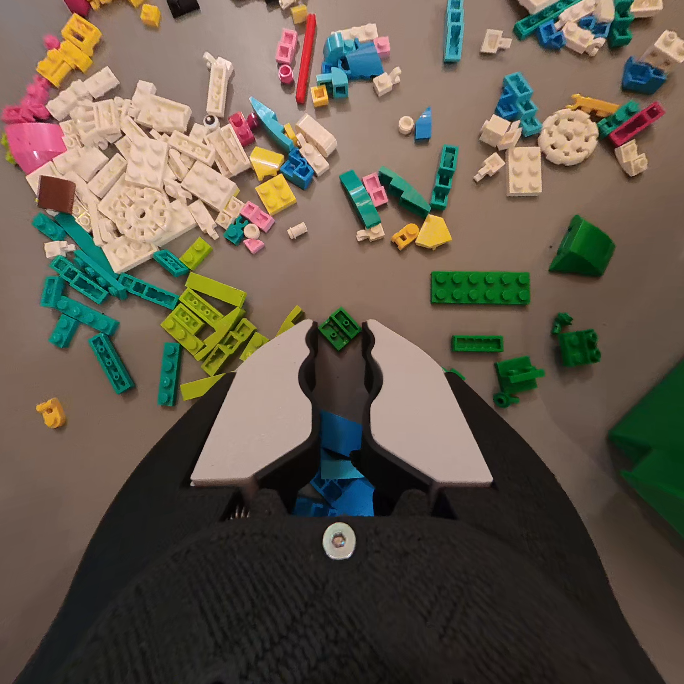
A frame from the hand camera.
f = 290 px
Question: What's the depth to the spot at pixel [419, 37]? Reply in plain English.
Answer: The distance from the camera to the spot at pixel [419, 37] is 154 millimetres.

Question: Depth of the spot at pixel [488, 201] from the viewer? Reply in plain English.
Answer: The z-distance from the camera to the spot at pixel [488, 201] is 149 millimetres.

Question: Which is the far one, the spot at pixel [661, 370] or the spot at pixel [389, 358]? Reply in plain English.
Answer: From the camera's viewpoint, the farther of the spot at pixel [661, 370] and the spot at pixel [389, 358] is the spot at pixel [661, 370].

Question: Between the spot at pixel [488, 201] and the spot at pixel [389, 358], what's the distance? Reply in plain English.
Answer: distance from the spot at pixel [488, 201] to the spot at pixel [389, 358] is roughly 110 millimetres

